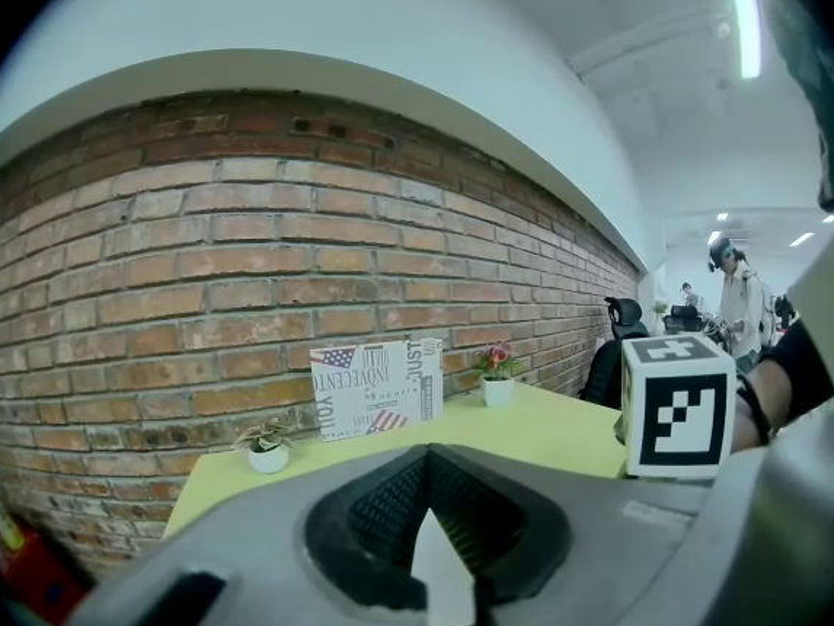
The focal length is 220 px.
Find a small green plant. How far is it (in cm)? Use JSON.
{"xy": [497, 363], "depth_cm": 47.7}
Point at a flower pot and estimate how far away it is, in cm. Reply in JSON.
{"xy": [271, 460], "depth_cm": 26.0}
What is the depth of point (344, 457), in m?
0.325
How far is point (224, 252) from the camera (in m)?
0.282
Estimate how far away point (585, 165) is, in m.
0.663
